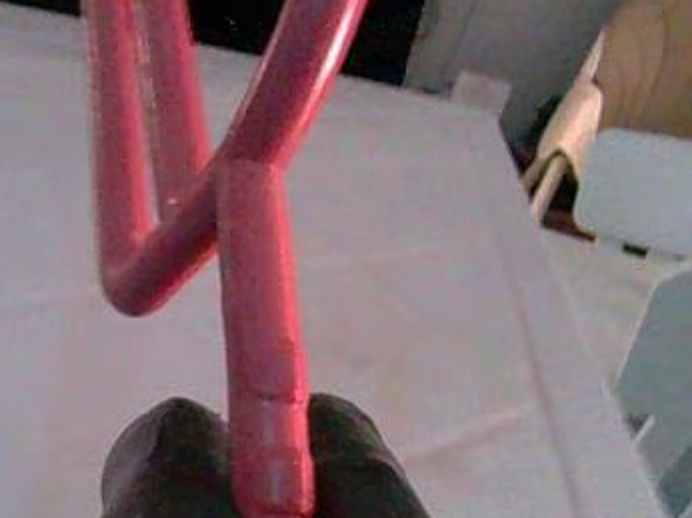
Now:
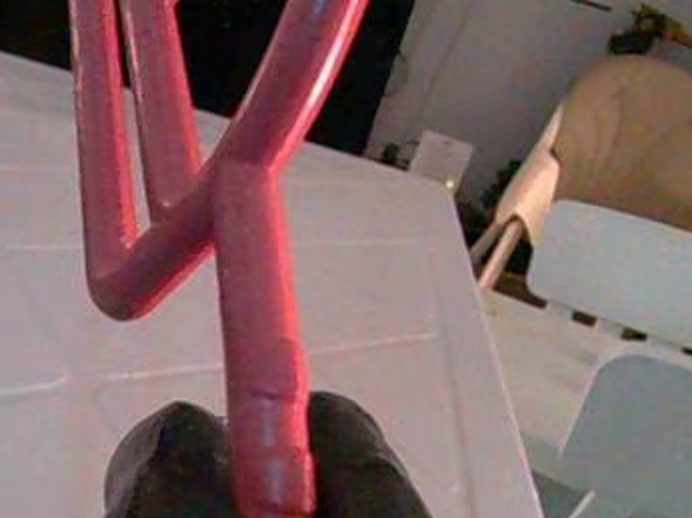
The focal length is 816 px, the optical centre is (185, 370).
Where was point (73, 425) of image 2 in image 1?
[155, 340]
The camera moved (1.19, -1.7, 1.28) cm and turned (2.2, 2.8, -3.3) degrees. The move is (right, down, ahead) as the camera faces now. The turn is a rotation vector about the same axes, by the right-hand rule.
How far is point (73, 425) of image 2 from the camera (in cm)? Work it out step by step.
Same point in image 1: (155, 340)
Lens distortion: small
Corrected for the turn = (155, 340) rotated by (-2.2, -2.8, 3.3) degrees = (116, 368)
Parallax in y = 368 - 425 = -57 px
Pixels from centre = 368 - 370 = -2 px
Depth = (focal length * move down - pixels from centre * move ahead) / parallax = (816 * (-1.7) - (-2) * 1.28) / (-57) = (-1387.2 - (-2.56)) / (-57) = -1384.64 / (-57) = 24.3 cm
